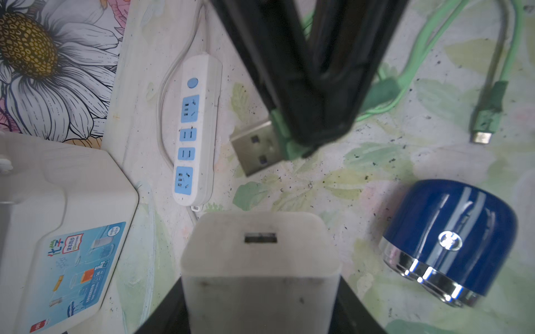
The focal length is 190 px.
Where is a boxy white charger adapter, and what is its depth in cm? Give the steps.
Location: (260, 260)
Endpoints: (182, 272), (340, 272)
Apparent size = 340 − 182 = 158 px
True size ≈ 5.4 cm
Depth = focal length × true size / apparent size = 190 × 5.4 / 158 = 6.5 cm
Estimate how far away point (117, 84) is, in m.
0.44
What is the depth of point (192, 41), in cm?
31.4
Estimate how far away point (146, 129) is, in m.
0.36
